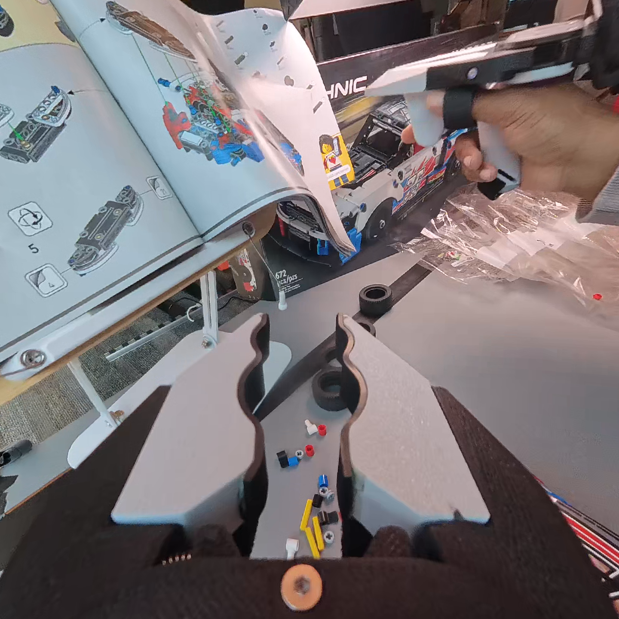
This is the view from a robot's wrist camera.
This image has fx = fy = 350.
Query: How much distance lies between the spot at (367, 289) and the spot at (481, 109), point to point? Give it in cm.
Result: Somewhere around 23.1 centimetres.
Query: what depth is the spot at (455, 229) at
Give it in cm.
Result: Roughly 52.0 centimetres from the viewpoint.
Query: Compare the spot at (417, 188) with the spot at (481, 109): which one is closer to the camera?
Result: That would be the spot at (481, 109).
